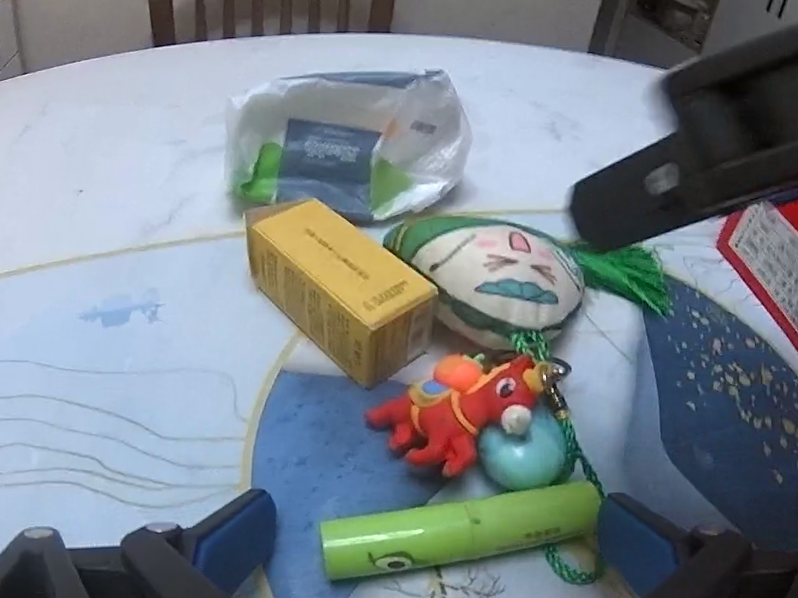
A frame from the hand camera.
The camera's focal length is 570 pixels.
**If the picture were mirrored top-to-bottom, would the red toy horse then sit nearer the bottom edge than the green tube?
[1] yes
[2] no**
1

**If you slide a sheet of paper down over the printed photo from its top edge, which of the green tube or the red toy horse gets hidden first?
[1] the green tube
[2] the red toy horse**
2

